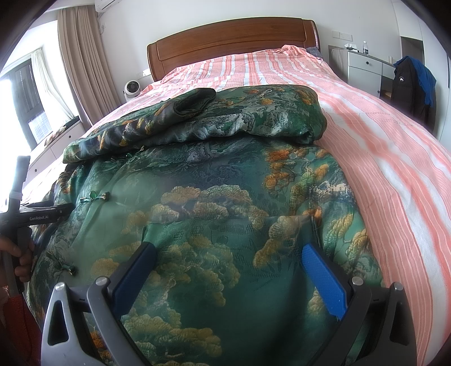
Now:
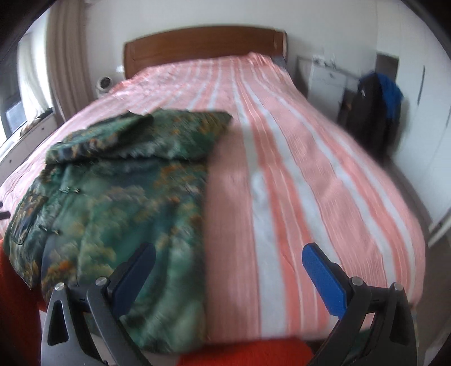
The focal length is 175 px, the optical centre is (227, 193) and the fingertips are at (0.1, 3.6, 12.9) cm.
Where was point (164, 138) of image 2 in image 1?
[254, 108]
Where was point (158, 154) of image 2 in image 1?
[252, 129]
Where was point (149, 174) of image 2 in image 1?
[243, 162]
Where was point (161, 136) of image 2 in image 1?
[246, 107]
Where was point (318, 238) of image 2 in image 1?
out of view
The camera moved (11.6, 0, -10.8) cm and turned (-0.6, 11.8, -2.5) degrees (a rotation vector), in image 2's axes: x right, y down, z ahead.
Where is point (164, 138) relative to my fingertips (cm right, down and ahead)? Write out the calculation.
Match in image 1: (254, 108)
Lens distortion: too large to triangulate
Estimated depth: about 30.0 cm
Right of the camera: about -11.8 cm
Down from the camera: about -10.5 cm
From the fingertips = (right, down, depth) - fingertips = (-11.8, -10.5, 30.0) - (0.1, 3.6, 12.9) = (-11.9, -14.1, 17.1) cm
Between the fingers? no
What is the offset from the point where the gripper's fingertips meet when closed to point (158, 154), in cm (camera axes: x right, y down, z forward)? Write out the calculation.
Match in image 1: (252, 129)
Lens distortion: too large to triangulate
Estimated depth: about 29.1 cm
Right of the camera: about -12.4 cm
Down from the camera: about -7.1 cm
From the fingertips = (right, down, depth) - fingertips = (-12.4, -7.1, 29.1) - (0.1, 3.6, 12.9) = (-12.5, -10.7, 16.2) cm
Between the fingers? no
